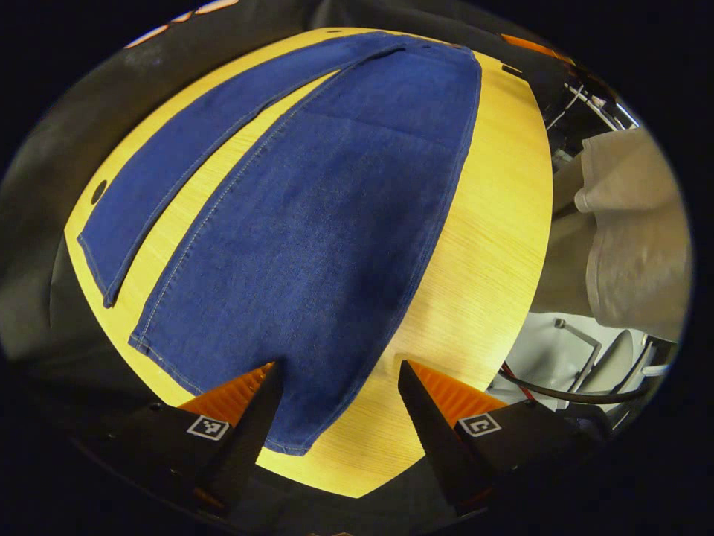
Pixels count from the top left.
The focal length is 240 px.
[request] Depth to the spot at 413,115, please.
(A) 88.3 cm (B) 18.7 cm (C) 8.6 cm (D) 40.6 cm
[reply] (B)
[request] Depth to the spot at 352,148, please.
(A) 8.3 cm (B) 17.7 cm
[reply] (B)
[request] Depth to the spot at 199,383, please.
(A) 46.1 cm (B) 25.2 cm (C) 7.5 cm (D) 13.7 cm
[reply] (D)
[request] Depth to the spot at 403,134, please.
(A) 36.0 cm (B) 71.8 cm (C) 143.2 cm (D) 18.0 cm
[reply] (D)
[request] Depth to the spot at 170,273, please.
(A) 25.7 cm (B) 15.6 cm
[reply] (B)
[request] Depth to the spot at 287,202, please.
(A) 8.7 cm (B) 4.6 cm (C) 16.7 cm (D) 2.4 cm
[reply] (C)
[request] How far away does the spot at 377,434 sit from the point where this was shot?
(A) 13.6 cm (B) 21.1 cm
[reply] (A)
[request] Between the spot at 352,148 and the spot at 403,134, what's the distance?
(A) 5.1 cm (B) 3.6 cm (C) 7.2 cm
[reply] (A)
